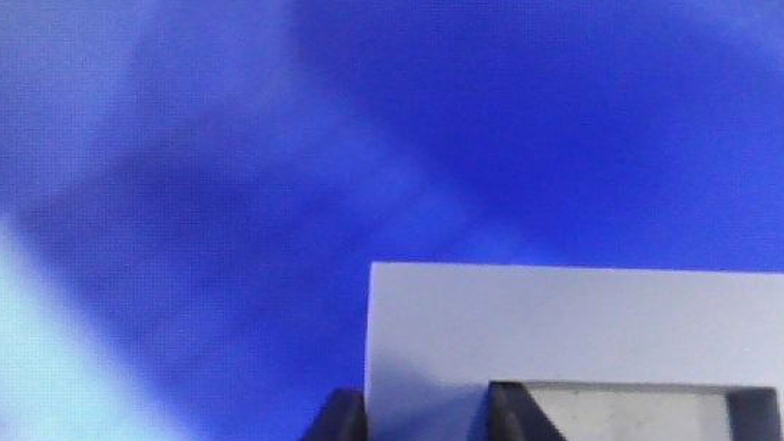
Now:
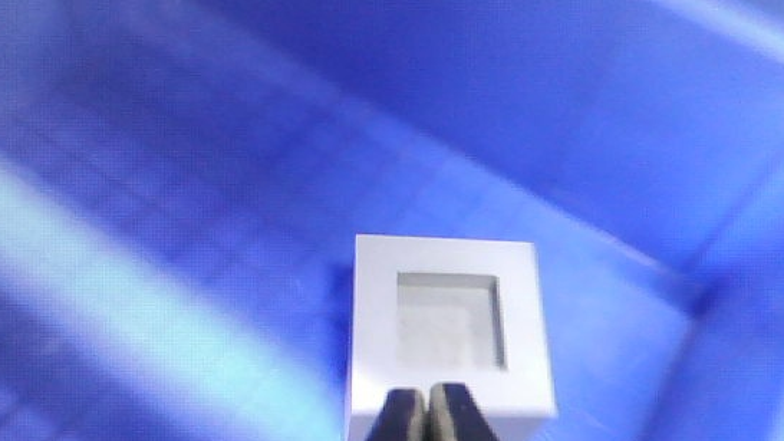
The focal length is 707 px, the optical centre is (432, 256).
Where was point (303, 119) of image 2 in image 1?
[425, 238]
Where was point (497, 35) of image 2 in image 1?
[752, 196]
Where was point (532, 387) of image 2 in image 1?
out of view
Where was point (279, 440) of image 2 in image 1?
out of view
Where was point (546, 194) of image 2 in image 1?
hidden
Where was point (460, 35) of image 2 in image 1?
[685, 181]
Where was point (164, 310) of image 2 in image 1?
out of view
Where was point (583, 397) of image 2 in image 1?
out of view
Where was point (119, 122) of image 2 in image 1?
[186, 214]
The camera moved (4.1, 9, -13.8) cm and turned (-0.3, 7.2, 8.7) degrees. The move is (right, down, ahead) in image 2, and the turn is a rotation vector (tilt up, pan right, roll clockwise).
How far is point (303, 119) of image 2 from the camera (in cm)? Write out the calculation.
Same point in image 1: (425, 238)
Lens distortion: small
Without the rotation = (425, 238) rotated by (0.3, -7.2, -8.7) degrees = (333, 242)
Shift in y = 242 − 119 = 123 px
Pixels from centre = 242 − 256 = -14 px
Depth = (focal length × move down − pixels from centre × move ahead) / shift = (707 × 9 − (-14) × (-13.8)) / 123 = (6363 − 193.2) / 123 = 6169.8 / 123 = 50.2 cm
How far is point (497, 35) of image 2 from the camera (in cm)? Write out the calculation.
Same point in image 1: (752, 196)
Lens distortion: small
Without the rotation = (752, 196) rotated by (0.3, -7.2, -8.7) degrees = (638, 156)
Shift in x = 638 − 497 = 141 px
Pixels from centre = 638 − 432 = 206 px
Depth = (focal length × move right − pixels from centre × move ahead) / shift = (707 × 4.1 − 206 × (-13.8)) / 141 = (2898.7 − (-2842.8)) / 141 = 5741.5 / 141 = 40.7 cm
